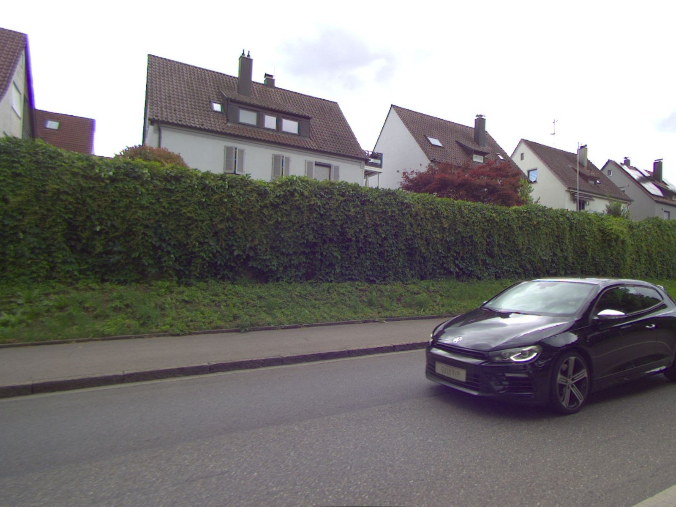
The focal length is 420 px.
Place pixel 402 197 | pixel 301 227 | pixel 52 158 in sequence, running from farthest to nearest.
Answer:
pixel 402 197 → pixel 301 227 → pixel 52 158

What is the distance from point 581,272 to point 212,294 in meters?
16.0

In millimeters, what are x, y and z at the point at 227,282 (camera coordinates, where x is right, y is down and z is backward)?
(-2753, 704, -10695)

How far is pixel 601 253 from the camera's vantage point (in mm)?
17962

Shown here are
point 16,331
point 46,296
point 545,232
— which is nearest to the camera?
point 16,331

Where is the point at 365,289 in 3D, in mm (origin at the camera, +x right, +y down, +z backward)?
(791, 982, -11817)

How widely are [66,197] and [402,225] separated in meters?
8.95

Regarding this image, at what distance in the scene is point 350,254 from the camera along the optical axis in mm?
12707

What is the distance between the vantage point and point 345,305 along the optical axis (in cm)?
1065

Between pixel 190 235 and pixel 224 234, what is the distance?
841 millimetres

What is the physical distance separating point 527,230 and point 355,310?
9526 mm

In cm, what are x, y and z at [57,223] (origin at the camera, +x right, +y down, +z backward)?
(-608, -62, -949)

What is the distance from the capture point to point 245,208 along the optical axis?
11.3 m

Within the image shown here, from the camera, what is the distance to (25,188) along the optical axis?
9062 millimetres

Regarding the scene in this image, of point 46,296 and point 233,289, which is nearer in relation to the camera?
point 46,296

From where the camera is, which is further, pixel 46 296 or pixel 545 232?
pixel 545 232

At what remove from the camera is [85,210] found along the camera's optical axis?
9709 millimetres

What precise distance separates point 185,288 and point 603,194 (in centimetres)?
3958

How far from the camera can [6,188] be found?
8.93 metres

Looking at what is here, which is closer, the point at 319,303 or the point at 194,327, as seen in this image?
the point at 194,327

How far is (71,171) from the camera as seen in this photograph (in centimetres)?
960

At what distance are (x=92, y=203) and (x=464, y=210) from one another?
36.8 ft

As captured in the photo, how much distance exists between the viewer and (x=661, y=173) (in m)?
46.9
